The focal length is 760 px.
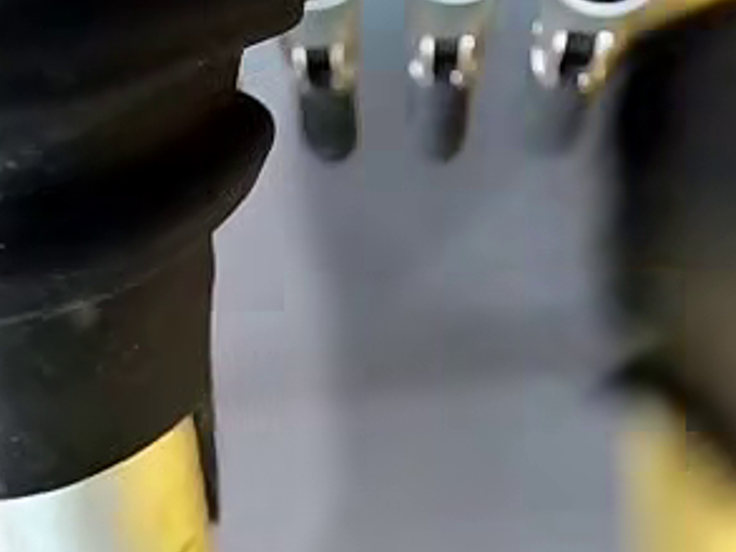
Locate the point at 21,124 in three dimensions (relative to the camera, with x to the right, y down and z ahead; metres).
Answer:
(-0.025, -0.011, 0.054)

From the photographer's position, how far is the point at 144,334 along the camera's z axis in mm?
67

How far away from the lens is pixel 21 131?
0.179 feet

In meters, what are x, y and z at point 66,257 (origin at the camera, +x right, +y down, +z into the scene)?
(-0.023, -0.001, 0.057)

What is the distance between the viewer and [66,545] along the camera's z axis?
0.075 metres

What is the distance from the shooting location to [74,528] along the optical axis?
74 millimetres

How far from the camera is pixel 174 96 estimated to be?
2.41 inches

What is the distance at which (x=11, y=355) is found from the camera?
61 millimetres

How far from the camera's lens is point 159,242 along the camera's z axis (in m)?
0.062

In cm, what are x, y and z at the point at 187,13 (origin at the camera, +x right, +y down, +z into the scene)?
(-1.3, -1.9, 5.5)

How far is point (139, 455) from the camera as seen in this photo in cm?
7.4

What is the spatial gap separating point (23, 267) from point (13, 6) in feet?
0.062

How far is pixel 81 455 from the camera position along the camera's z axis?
0.070m
